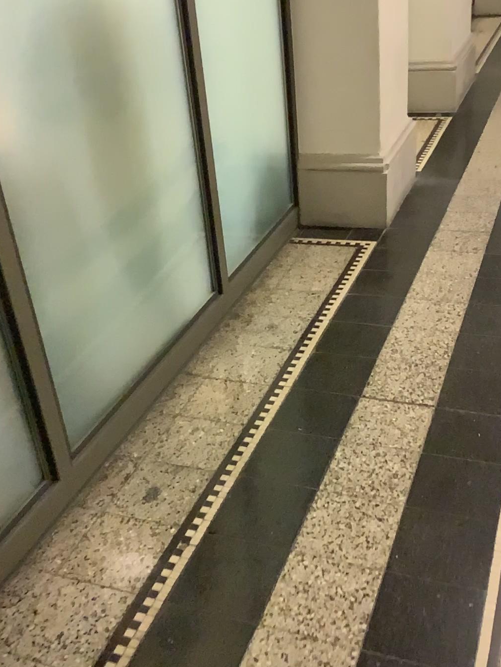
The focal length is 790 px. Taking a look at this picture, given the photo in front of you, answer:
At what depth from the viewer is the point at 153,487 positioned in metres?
1.93

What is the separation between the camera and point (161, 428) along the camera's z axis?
7.01 feet

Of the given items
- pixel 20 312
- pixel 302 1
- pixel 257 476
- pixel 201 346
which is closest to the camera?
pixel 20 312

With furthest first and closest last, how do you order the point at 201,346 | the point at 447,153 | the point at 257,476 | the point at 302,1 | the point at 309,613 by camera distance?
1. the point at 447,153
2. the point at 302,1
3. the point at 201,346
4. the point at 257,476
5. the point at 309,613

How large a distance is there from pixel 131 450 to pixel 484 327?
1.14 m

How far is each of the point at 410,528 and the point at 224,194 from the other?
1352 mm

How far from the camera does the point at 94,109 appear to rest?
73.9 inches

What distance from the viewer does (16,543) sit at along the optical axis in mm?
1706

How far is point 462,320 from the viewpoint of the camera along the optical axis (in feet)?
8.15

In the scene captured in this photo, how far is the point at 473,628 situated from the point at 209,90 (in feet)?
5.51

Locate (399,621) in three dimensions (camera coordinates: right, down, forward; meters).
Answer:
(0.28, 0.55, 1.51)

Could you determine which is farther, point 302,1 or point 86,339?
point 302,1

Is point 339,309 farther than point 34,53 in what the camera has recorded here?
Yes

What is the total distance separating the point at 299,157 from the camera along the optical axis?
10.6ft

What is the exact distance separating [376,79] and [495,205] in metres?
0.75

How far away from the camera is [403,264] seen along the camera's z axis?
290 centimetres

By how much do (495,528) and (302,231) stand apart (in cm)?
182

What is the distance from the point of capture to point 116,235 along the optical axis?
6.63 ft

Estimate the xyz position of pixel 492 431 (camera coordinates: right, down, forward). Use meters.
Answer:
(0.60, 0.25, 1.98)

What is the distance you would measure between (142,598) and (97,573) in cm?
13

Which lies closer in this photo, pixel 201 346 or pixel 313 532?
pixel 313 532

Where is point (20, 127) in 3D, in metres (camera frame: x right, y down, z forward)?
(-0.47, -0.42, 1.63)

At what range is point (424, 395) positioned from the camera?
7.05 feet
